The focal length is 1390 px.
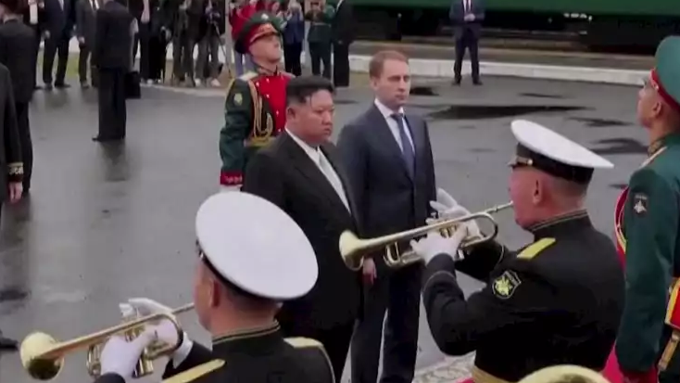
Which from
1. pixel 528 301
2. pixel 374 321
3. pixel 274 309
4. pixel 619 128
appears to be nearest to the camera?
pixel 274 309

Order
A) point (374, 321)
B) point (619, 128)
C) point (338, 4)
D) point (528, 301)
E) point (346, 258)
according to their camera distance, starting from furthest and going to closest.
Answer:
point (338, 4)
point (619, 128)
point (374, 321)
point (346, 258)
point (528, 301)

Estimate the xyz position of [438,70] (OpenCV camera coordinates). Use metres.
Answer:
(1.86, -2.27, 26.11)

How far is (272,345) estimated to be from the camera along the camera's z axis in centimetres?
322

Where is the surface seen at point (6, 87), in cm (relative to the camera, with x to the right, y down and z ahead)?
(-189, -59, 799)

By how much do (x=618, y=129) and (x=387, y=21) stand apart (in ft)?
44.7

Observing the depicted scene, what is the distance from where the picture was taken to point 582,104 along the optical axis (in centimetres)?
2112

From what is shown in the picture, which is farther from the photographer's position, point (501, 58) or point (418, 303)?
point (501, 58)

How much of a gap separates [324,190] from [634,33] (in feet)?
78.3

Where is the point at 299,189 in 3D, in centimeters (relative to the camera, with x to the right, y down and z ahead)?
(-17, -1, 588)

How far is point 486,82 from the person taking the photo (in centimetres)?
2470

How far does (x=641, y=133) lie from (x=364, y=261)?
496 inches

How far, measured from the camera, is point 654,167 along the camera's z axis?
15.2 ft

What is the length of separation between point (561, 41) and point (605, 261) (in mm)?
28098

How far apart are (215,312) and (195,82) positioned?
69.6 feet

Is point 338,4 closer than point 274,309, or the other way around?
point 274,309

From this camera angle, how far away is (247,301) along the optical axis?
10.4ft

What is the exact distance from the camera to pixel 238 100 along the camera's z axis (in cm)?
761

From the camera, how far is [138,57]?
85.5 feet

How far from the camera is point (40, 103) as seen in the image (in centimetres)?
2054

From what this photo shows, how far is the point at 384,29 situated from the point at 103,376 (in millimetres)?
28443

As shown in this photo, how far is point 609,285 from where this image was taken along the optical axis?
4.18m

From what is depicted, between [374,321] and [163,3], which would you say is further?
[163,3]
